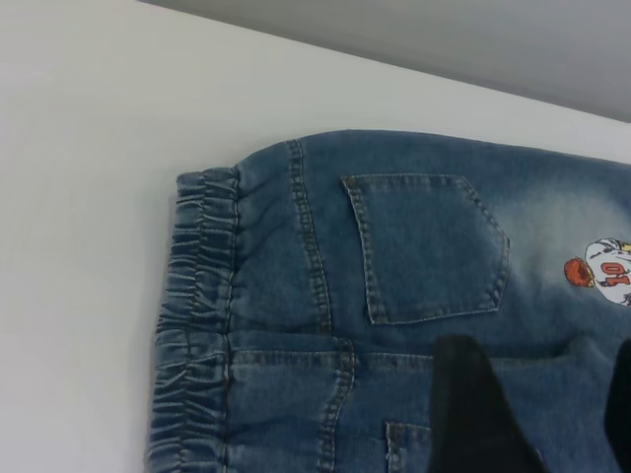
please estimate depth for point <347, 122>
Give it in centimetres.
That's 51.0 centimetres.

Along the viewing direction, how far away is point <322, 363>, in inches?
14.1 inches from the camera.

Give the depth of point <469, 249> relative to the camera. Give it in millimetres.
467 millimetres, roughly.

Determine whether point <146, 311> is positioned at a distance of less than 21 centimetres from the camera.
no

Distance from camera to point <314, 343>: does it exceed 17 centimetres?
yes

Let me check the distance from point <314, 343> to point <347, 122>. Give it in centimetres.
About 21.7 centimetres apart.

